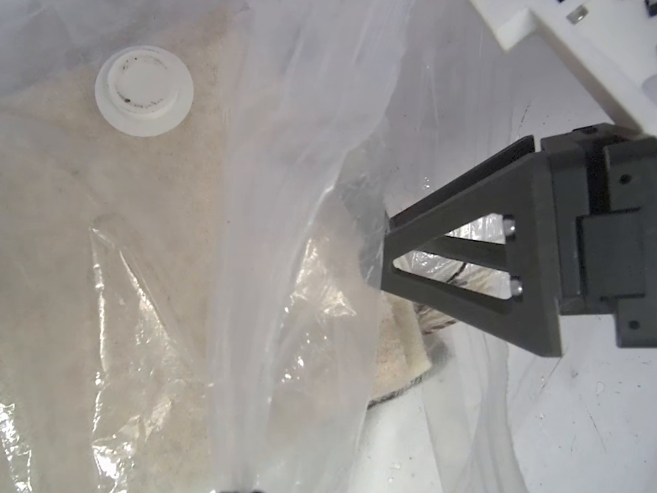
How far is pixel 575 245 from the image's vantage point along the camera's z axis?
0.176 meters

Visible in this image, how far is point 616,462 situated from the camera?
378mm

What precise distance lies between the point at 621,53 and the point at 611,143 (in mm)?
34

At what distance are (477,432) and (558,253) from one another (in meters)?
0.212

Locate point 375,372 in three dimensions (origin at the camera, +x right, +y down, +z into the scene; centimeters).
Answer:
(2.6, 7.2, 27.5)

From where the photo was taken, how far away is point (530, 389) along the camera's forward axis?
0.366 metres

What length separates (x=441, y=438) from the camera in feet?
1.105

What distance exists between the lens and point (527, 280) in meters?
0.184

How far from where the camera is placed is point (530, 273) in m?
0.182

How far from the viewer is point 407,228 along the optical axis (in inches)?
8.60

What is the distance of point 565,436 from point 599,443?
0.030m

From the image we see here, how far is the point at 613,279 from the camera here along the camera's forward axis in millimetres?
173

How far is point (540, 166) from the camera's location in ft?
0.582

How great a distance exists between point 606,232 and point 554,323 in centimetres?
3.5

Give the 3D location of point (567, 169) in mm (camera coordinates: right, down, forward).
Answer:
(82, -25, 175)

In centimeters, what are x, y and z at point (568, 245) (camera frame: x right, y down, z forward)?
(8.3, 0.0, 17.7)
